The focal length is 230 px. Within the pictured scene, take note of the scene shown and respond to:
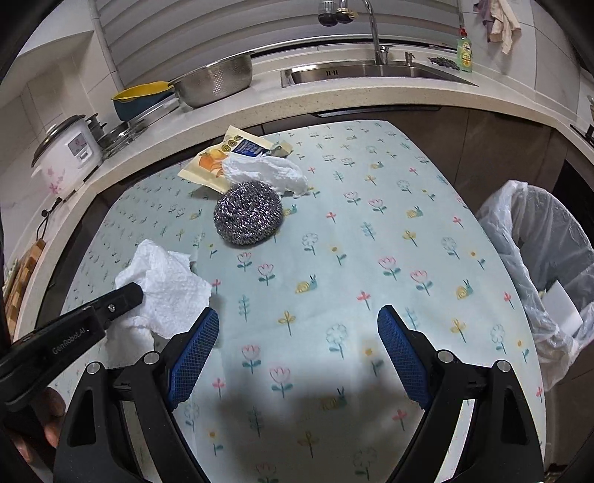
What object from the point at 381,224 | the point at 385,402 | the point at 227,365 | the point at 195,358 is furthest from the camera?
the point at 381,224

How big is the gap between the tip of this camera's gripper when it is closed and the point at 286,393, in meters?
0.07

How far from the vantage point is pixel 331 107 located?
382 millimetres

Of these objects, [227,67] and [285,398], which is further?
[227,67]

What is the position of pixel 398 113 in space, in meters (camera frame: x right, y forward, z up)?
(0.213, 0.396, 0.291)

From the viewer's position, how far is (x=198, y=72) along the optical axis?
422 millimetres

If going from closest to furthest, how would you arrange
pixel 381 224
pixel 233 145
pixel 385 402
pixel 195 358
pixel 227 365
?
pixel 195 358 → pixel 385 402 → pixel 227 365 → pixel 381 224 → pixel 233 145

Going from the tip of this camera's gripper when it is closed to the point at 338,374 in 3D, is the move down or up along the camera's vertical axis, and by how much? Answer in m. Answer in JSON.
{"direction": "down", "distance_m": 0.051}

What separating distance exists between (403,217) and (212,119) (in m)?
0.39

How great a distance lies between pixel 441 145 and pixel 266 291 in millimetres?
559

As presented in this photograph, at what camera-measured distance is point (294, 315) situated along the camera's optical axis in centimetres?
17.9

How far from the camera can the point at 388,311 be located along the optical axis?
0.10 m

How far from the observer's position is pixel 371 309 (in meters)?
0.17

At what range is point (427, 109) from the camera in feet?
1.23

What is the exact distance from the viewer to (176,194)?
1.163ft

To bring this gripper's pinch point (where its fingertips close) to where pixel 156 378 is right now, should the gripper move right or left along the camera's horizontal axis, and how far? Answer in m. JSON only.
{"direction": "left", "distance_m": 0.052}

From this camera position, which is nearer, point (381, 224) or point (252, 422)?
point (252, 422)

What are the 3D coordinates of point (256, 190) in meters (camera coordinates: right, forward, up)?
(-0.044, 0.235, 0.062)

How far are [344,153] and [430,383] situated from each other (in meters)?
0.32

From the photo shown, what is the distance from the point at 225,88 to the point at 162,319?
599 millimetres

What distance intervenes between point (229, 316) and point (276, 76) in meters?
0.74

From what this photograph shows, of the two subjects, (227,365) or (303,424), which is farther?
(227,365)

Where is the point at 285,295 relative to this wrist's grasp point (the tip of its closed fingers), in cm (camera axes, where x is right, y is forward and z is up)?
(-1.2, 6.3, -0.2)

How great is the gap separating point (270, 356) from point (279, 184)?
0.602 feet

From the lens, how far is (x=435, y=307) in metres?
0.15

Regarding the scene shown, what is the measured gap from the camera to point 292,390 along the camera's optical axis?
0.466 feet

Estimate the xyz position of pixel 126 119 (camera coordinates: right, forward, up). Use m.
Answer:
(-0.668, 0.594, 0.504)
